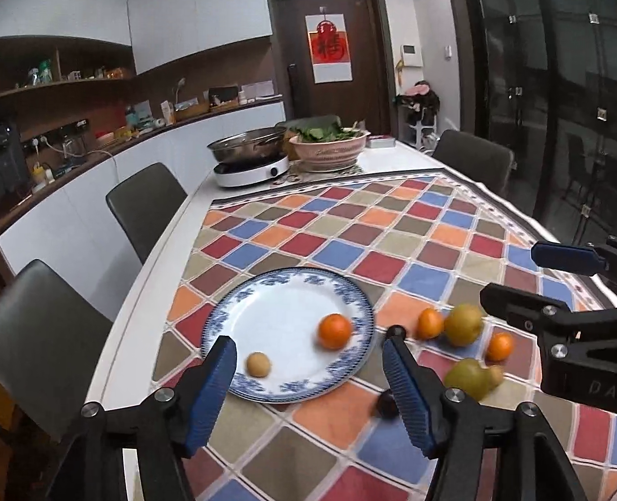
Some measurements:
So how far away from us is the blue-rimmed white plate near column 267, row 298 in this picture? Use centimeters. The blue-rimmed white plate near column 267, row 298 is at a depth of 38.6 cm.
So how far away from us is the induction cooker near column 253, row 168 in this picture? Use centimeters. The induction cooker near column 253, row 168 is at a depth of 78.4 cm.
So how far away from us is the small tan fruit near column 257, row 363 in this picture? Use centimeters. The small tan fruit near column 257, row 363 is at a depth of 27.1 cm.
